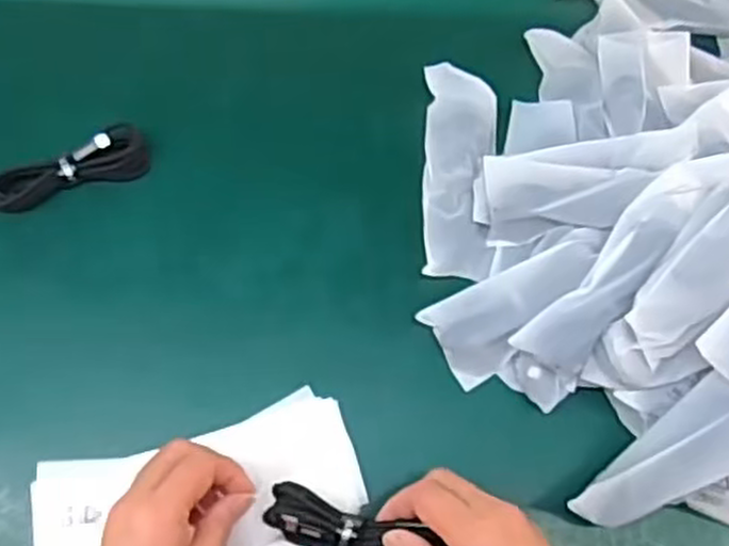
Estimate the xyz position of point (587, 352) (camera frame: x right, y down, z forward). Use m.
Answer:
(0.139, 0.050, 0.513)

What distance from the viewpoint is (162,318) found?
1.818 ft

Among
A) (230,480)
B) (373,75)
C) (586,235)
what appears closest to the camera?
(230,480)

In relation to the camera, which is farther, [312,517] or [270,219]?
[270,219]

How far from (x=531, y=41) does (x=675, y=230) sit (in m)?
0.188

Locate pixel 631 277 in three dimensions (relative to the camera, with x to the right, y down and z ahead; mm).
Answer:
(161, 3, 498)

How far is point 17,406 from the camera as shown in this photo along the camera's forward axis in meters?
0.522

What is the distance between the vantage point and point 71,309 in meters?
0.548

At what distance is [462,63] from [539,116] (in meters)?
0.068

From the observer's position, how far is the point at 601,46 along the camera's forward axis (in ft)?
1.917

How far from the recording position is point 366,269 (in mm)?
561

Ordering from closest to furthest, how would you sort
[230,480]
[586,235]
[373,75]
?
[230,480] → [586,235] → [373,75]

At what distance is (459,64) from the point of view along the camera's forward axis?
593mm

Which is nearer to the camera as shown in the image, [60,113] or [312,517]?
[312,517]

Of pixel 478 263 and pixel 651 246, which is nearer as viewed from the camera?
pixel 651 246

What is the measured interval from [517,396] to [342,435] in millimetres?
119

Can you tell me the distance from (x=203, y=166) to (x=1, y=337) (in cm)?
18.0

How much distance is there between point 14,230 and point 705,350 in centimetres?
45.1

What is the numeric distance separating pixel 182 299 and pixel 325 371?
0.112 metres

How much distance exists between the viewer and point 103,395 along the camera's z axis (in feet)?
1.762

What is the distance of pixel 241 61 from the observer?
1.965 feet

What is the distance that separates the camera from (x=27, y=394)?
52.6 cm

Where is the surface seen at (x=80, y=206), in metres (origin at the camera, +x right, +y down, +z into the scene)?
(-0.201, -0.047, 0.566)
